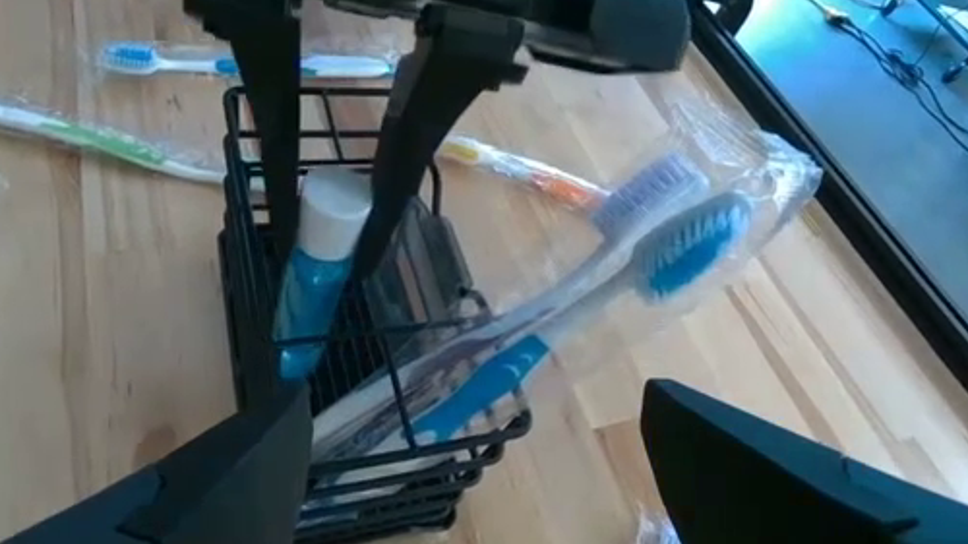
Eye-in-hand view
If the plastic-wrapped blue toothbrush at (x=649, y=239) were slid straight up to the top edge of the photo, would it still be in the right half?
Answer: yes
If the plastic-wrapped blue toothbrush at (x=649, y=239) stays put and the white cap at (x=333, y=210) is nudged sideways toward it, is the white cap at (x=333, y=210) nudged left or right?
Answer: right
